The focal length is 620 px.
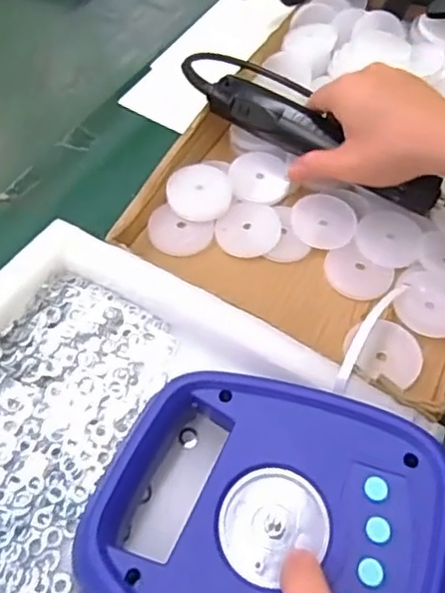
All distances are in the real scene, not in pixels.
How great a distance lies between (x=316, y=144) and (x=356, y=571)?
30.6 cm

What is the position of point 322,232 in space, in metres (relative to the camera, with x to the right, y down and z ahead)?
(0.078, -0.051, 0.479)

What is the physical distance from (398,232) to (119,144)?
25.2 centimetres

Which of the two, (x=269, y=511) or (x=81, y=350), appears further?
(x=81, y=350)

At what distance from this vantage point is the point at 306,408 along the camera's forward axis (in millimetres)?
342

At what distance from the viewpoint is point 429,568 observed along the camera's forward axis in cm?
29.6

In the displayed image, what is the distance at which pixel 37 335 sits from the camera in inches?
16.01

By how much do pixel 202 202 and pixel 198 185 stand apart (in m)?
0.01

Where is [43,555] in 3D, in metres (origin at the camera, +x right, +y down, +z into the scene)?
(-0.093, 0.132, 0.344)

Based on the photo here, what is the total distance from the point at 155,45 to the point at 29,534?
18.75 inches

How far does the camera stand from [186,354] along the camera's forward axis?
1.330ft

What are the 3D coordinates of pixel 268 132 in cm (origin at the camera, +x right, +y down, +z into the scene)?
(3.8, -13.4, 49.0)

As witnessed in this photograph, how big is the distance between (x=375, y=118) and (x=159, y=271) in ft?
0.59

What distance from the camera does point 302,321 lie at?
0.45 meters

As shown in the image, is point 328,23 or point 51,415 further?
point 328,23

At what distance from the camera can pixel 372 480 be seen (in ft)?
1.05

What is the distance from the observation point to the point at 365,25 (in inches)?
22.30

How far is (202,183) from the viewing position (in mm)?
488

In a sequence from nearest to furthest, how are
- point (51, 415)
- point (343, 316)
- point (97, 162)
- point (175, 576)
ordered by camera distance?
point (175, 576) → point (51, 415) → point (343, 316) → point (97, 162)

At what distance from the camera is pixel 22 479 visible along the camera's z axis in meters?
0.36

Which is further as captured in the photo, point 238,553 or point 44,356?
point 44,356

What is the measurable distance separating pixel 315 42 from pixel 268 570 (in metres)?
0.46

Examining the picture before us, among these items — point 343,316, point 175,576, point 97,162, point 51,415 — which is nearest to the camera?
point 175,576
